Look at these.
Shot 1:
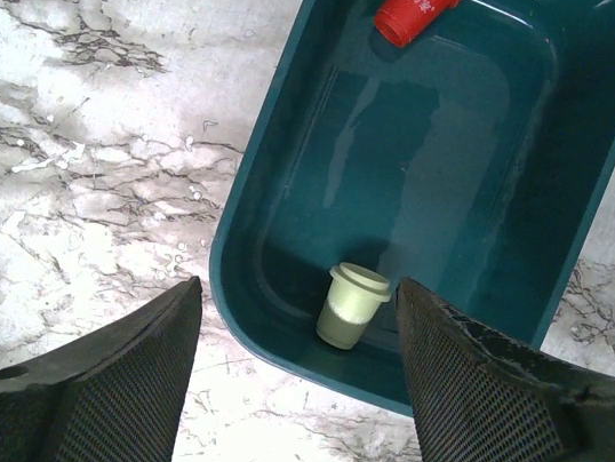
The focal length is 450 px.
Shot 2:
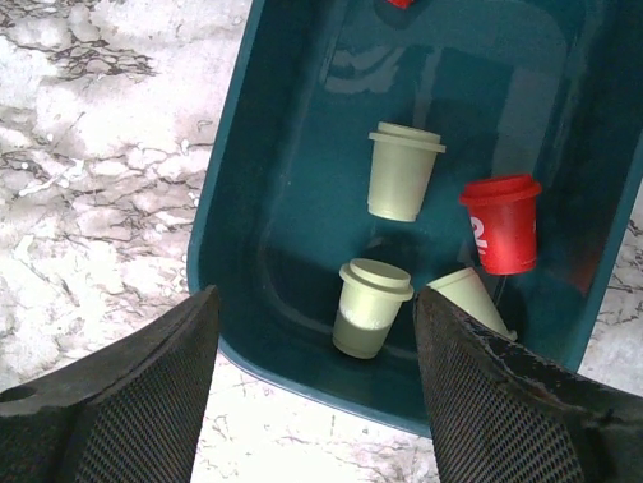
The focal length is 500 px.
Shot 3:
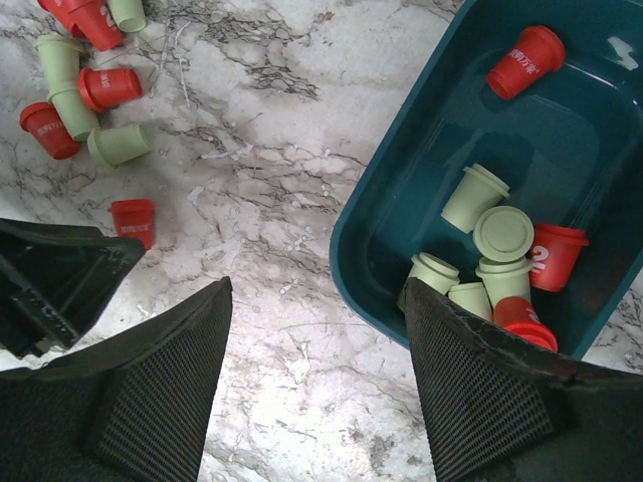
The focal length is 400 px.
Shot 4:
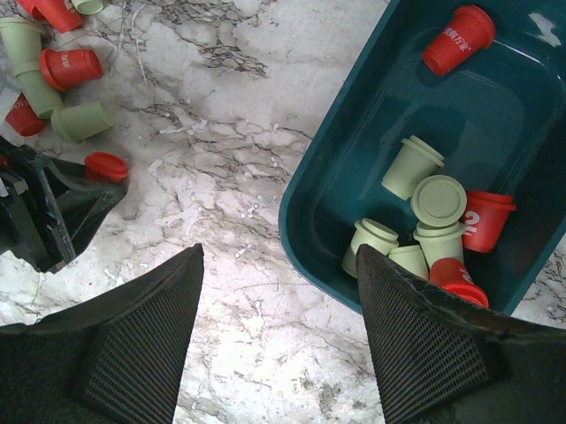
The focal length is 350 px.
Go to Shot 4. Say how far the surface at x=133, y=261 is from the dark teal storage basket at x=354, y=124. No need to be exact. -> about 24 centimetres
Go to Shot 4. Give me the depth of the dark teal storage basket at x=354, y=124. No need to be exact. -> about 29 centimetres
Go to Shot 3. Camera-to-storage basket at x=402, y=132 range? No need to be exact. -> about 26 centimetres
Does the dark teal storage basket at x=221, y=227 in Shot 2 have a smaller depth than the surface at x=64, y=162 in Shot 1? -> yes
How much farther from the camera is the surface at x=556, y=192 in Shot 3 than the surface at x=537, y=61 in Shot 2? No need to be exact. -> 4 centimetres
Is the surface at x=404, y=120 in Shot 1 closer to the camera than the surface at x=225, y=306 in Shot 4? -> yes
